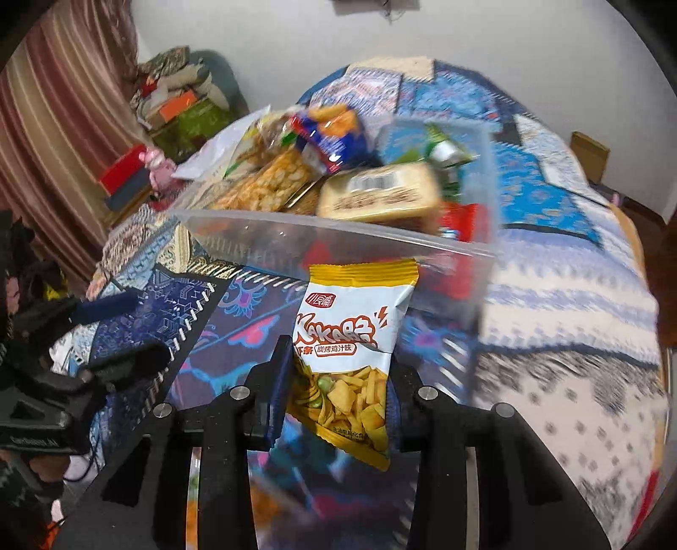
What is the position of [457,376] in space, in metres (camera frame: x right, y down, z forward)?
(0.074, 0.056, 0.134)

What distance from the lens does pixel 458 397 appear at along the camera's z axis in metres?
0.13

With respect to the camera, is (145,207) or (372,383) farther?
(145,207)

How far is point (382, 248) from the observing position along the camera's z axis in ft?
0.42

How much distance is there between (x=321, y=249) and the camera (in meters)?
0.15

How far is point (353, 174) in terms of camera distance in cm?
16.7

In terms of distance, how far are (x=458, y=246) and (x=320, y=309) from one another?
0.07 m

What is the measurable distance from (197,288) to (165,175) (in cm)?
93.7

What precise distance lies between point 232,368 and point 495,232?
0.18 meters

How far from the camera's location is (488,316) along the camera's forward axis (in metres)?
0.15

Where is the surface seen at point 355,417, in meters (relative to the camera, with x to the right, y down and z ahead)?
(0.009, 0.051, 0.088)

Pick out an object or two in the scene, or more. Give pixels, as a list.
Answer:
- clear plastic bin (339, 231)

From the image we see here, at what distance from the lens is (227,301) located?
0.20 meters

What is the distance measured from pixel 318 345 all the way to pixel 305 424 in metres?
0.03

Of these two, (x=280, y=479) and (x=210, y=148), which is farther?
(x=210, y=148)

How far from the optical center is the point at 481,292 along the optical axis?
0.409 feet

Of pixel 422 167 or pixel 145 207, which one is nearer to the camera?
pixel 422 167

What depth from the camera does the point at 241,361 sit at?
16.8 centimetres
